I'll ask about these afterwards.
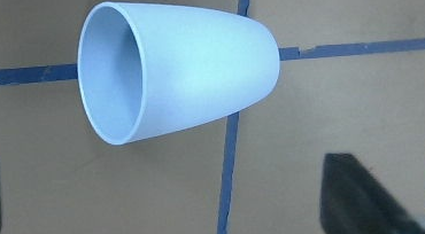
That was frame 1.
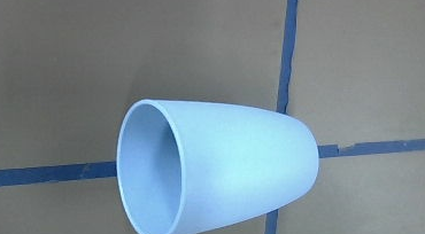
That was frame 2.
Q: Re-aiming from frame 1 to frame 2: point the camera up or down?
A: up
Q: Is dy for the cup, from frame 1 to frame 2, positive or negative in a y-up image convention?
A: negative
